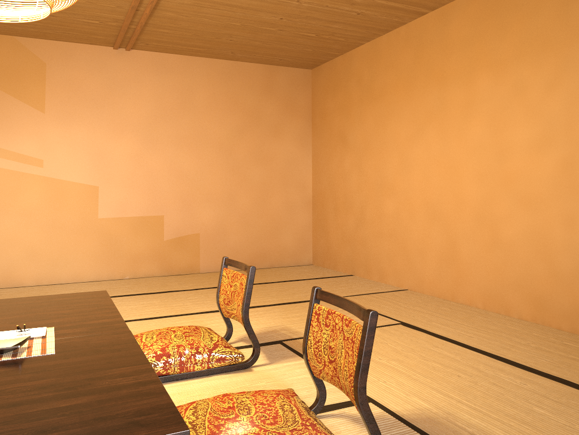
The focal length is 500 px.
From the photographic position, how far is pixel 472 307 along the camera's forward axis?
13.2ft

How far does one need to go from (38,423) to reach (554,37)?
11.9 feet

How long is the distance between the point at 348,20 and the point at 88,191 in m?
3.16

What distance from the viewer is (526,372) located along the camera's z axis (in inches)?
101

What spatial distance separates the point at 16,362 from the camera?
5.61 ft

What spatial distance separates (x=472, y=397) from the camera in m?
2.26

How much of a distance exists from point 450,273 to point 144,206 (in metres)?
3.33

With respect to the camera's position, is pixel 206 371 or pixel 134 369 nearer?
pixel 134 369

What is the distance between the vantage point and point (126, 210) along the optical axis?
18.1 ft

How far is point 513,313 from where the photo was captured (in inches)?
146

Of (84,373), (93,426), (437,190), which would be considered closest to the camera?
(93,426)

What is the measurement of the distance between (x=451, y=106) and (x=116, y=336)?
3332mm

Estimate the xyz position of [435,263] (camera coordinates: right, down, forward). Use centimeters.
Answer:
(130, 32, 444)

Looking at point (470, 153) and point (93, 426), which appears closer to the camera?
point (93, 426)

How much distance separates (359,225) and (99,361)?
408 centimetres

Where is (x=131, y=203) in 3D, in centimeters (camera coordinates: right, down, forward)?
(-174, -26, 553)

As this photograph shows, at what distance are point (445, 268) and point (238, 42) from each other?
3.08 metres

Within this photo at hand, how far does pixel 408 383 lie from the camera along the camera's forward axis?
2435 mm

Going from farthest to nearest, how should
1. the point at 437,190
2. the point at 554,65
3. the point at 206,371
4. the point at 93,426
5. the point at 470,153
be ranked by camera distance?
the point at 437,190
the point at 470,153
the point at 554,65
the point at 206,371
the point at 93,426

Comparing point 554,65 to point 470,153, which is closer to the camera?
point 554,65

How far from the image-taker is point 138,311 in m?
3.99

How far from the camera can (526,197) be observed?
11.7 feet

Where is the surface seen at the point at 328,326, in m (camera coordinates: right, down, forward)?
(0.15, 0.38, 1.92)
